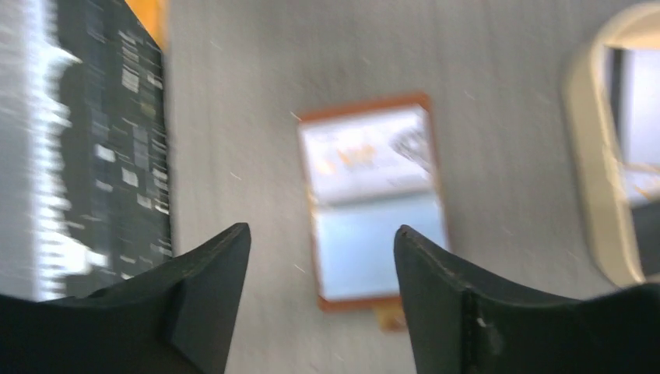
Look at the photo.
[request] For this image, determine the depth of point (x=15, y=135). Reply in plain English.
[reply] From the viewpoint of this photo, point (x=15, y=135) is 30.9 centimetres away.
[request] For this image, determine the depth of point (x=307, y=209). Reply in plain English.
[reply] From the viewpoint of this photo, point (x=307, y=209) is 27.2 centimetres away.
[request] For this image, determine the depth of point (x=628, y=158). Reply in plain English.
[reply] From the viewpoint of this photo, point (x=628, y=158) is 22.4 centimetres away.
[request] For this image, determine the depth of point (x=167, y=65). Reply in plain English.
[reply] From the viewpoint of this photo, point (x=167, y=65) is 29.4 centimetres away.
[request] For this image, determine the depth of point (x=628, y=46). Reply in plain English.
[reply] From the viewpoint of this photo, point (x=628, y=46) is 23.5 centimetres away.
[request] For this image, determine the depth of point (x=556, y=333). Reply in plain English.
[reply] From the viewpoint of this photo, point (x=556, y=333) is 4.9 centimetres away.
